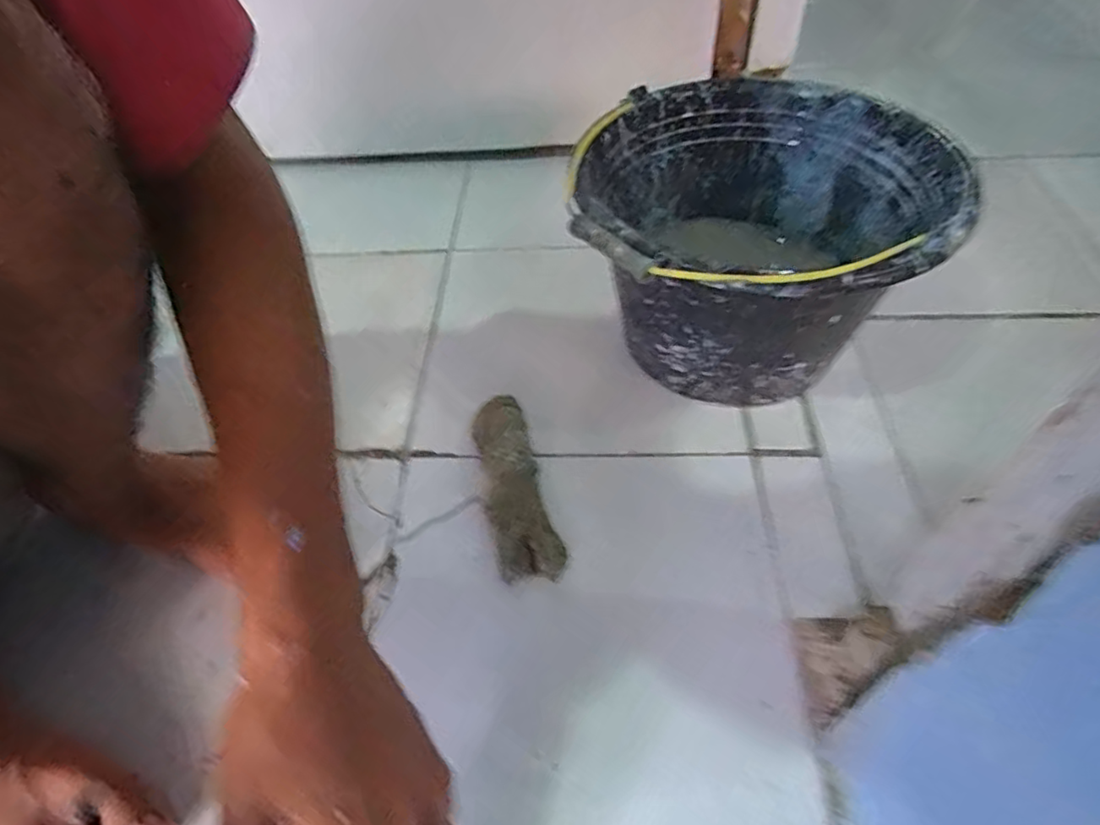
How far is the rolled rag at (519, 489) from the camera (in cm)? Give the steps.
Edge pixels: (491, 397), (537, 576)
Actual size ≈ 15.0 cm
Size in the image = sqrt((537 - 491)^2 + (576 - 397)^2) = 185 px
Focal length ≈ 610 px
Distance = focal length * actual size / size in the image = 610 * 15.0 / 185 = 49.5 cm
